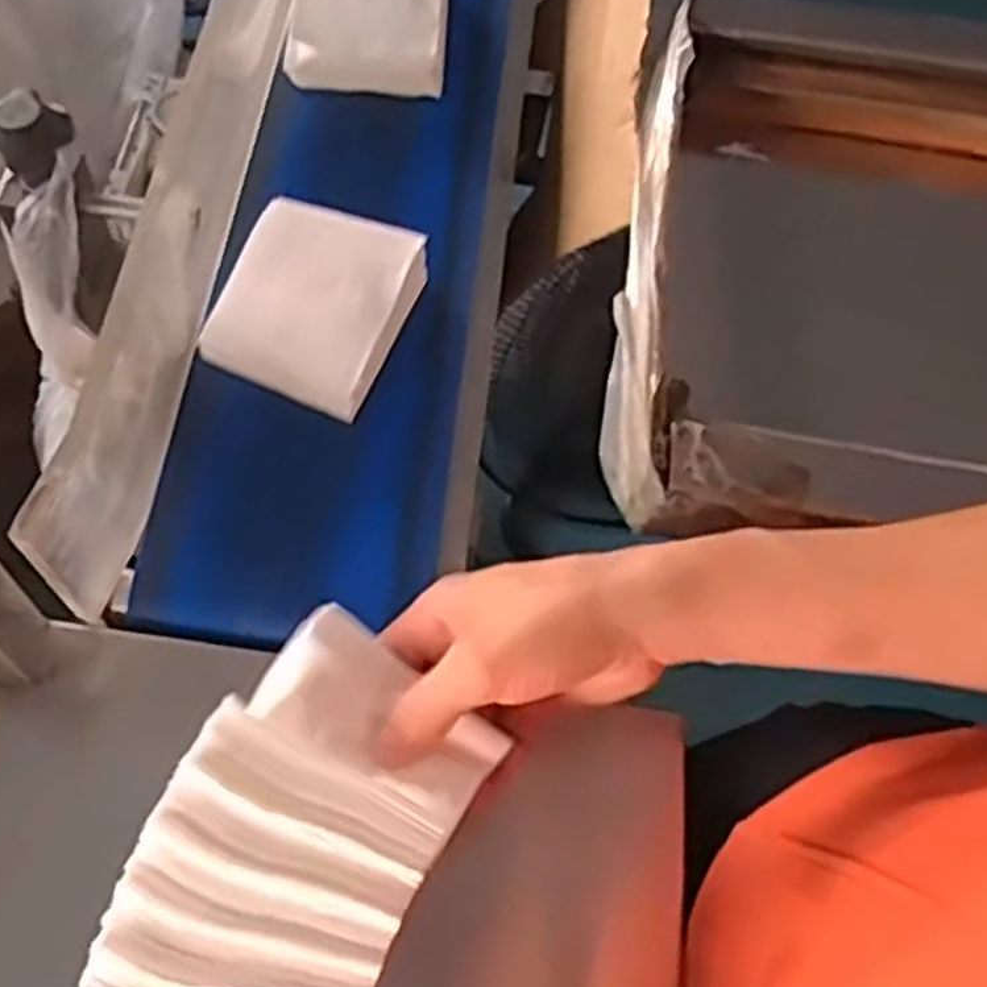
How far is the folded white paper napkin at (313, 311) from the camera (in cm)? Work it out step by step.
Opposite edges: (359, 217), (272, 392)
True span ≈ 10.4 cm
Apparent span = √((359 - 272)² + (392 - 217)²) = 195 px
Focal length ≈ 1040 px
Distance from the camera = focal length · true span / apparent span = 1040 · 10.4 / 195 = 55.5 cm
